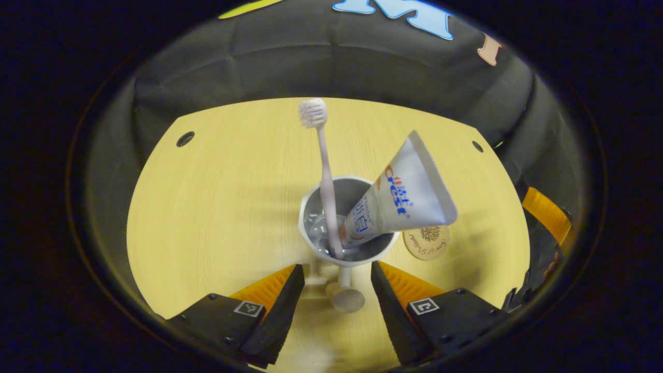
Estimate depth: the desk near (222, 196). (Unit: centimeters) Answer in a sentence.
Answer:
The desk near (222, 196) lies at roughly 20.1 cm from the camera.
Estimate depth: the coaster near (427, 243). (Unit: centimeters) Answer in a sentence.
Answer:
The coaster near (427, 243) lies at roughly 19.8 cm from the camera.
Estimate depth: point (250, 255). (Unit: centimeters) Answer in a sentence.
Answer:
Point (250, 255) lies at roughly 16.9 cm from the camera.
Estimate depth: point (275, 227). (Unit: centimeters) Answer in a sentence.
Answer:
Point (275, 227) lies at roughly 19.1 cm from the camera.
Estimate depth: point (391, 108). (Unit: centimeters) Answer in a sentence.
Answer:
Point (391, 108) lies at roughly 35.0 cm from the camera.
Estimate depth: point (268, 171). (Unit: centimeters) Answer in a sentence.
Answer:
Point (268, 171) lies at roughly 22.8 cm from the camera.
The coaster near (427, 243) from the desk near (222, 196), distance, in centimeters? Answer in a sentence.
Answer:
As the crow flies, the coaster near (427, 243) to the desk near (222, 196) is 30.4 cm.
